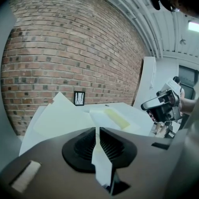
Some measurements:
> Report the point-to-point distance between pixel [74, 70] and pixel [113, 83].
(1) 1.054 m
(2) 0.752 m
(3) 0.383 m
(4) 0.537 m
4
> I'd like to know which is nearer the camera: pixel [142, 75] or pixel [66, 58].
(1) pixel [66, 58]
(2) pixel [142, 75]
1
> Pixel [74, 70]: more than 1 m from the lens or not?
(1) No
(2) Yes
1
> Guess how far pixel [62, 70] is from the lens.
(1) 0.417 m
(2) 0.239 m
1
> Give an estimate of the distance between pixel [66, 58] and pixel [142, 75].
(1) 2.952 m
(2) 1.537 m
2
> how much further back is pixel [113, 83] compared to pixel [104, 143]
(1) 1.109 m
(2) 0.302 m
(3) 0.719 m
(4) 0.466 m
3
